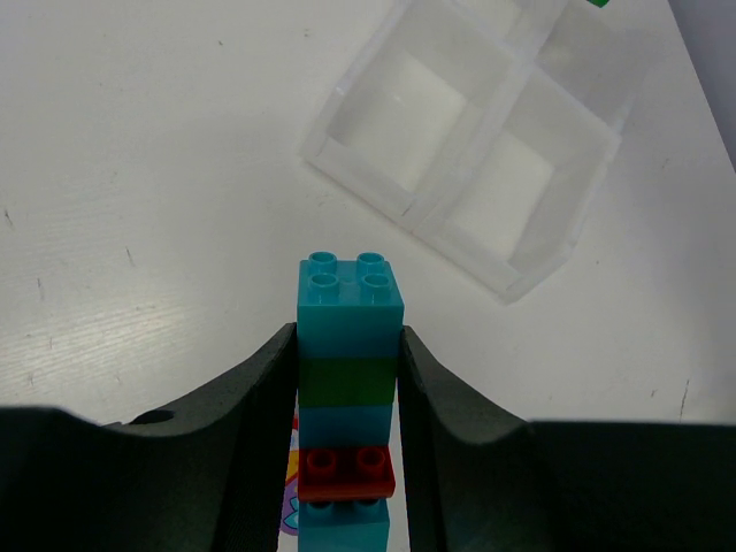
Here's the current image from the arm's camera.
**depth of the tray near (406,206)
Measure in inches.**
15.3

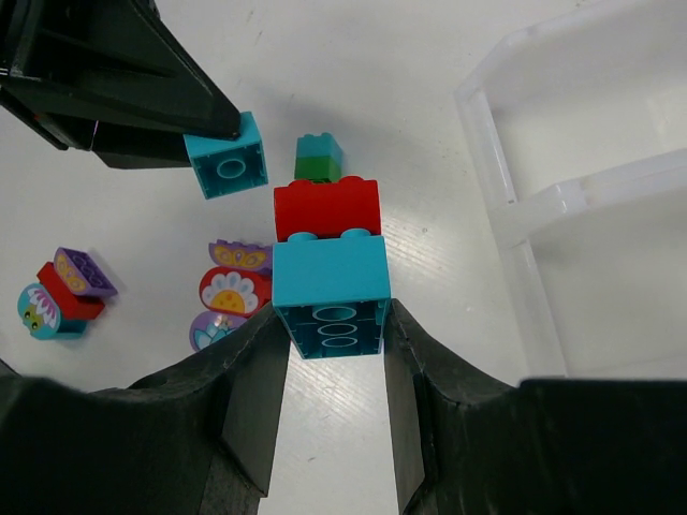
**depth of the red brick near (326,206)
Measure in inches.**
5.0

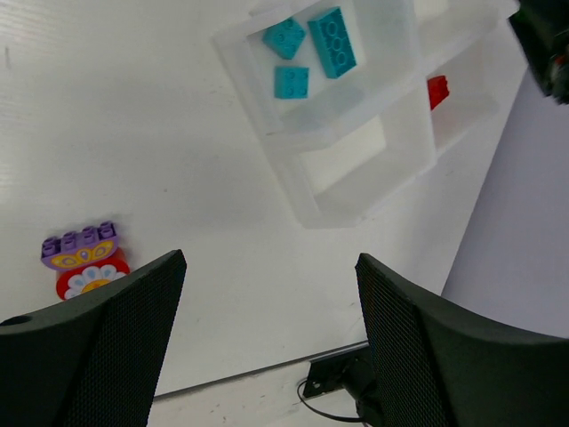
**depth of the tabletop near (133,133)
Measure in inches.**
12.8

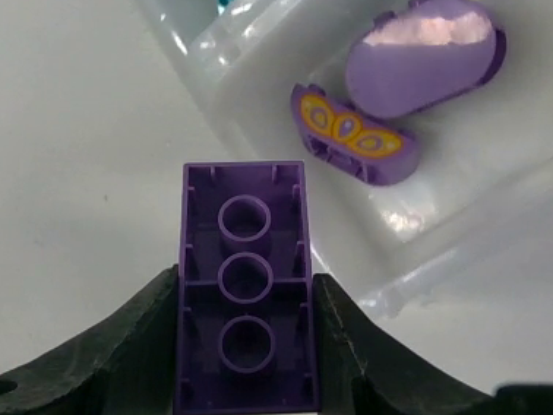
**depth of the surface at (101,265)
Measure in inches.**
15.1

